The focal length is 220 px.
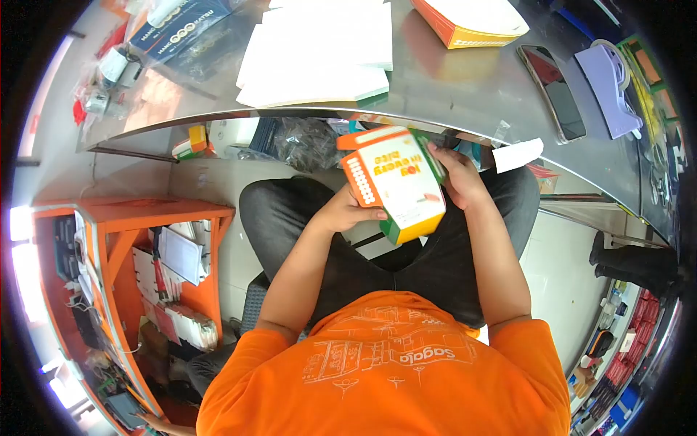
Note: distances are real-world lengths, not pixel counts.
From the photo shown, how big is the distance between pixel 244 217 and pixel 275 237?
101mm

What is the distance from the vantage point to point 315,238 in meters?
0.401

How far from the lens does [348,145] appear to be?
375mm

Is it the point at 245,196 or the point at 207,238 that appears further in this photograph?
the point at 207,238

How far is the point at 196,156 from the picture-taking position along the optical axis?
3.562 ft

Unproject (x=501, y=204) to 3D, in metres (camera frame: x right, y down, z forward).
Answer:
(0.302, -0.034, 0.377)

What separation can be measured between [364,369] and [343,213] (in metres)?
0.253

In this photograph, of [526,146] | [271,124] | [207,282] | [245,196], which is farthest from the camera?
[207,282]

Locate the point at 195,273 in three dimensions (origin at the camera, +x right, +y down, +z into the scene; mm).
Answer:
(-732, 244, 828)

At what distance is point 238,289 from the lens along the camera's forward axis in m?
1.206

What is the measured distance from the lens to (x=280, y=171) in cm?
126.1

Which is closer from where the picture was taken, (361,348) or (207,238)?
(361,348)

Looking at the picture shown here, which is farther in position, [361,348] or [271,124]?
[271,124]

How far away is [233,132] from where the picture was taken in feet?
2.711

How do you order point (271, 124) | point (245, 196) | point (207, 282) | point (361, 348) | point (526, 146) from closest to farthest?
point (526, 146), point (361, 348), point (245, 196), point (271, 124), point (207, 282)

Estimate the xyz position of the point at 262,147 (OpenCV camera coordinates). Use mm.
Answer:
(-401, -330, 898)

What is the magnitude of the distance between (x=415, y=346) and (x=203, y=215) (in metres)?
1.333

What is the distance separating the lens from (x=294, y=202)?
84.4cm

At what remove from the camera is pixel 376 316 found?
36.4 cm

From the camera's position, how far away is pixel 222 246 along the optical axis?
107.2 centimetres

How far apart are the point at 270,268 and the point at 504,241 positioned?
0.495 metres

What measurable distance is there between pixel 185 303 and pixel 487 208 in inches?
60.57

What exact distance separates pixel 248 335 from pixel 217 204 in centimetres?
109.3
